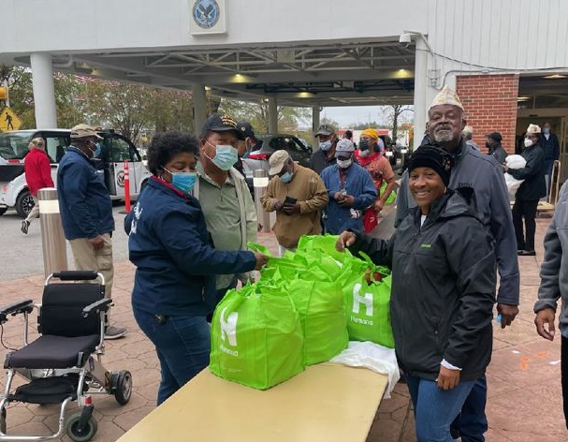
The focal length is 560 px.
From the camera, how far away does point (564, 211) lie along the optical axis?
249 centimetres

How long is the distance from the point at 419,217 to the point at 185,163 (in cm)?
134

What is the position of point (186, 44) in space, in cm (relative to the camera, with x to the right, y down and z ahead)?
(-224, -408, 1338)

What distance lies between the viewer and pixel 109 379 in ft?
12.5

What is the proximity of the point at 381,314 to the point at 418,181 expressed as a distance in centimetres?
91

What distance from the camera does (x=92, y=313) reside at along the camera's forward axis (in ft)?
12.4

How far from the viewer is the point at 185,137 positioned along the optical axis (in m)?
3.10

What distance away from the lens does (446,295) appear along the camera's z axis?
2.20 m

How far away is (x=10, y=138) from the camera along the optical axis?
546 inches

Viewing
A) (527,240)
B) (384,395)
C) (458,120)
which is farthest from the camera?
(527,240)

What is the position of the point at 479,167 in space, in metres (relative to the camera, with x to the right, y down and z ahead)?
(1.06, -0.29, 2.98)

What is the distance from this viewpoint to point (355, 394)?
2449mm

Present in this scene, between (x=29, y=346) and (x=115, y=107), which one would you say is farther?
(x=115, y=107)

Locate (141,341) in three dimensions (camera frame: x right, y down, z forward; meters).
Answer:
(-1.30, 1.10, 5.16)

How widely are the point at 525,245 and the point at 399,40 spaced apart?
19.0 feet

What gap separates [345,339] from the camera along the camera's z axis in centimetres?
291

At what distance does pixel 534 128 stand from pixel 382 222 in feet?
9.91

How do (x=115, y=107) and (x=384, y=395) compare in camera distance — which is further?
(x=115, y=107)

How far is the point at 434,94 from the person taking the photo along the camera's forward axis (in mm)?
11611

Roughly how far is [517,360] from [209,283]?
9.14 feet

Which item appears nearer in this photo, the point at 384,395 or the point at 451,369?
the point at 451,369

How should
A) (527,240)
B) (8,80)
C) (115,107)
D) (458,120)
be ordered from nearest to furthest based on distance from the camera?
1. (458,120)
2. (527,240)
3. (8,80)
4. (115,107)

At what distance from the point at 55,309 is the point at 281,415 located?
2176mm
